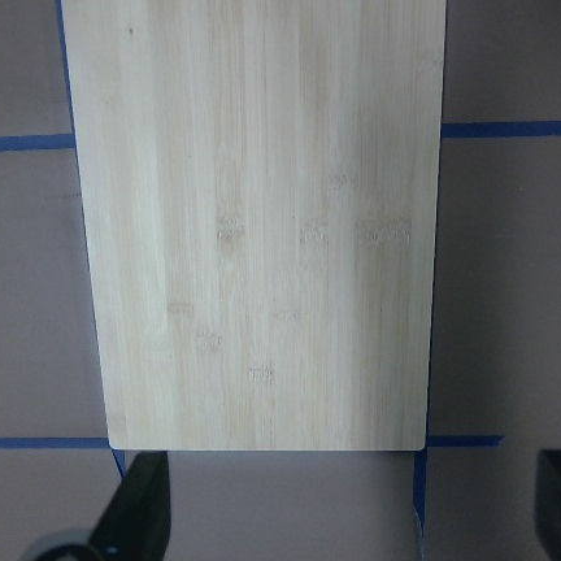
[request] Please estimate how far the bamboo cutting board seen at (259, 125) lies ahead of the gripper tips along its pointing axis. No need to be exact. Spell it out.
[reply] twenty-four centimetres
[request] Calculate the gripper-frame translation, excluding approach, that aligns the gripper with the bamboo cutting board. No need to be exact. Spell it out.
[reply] left: four centimetres; up: eleven centimetres
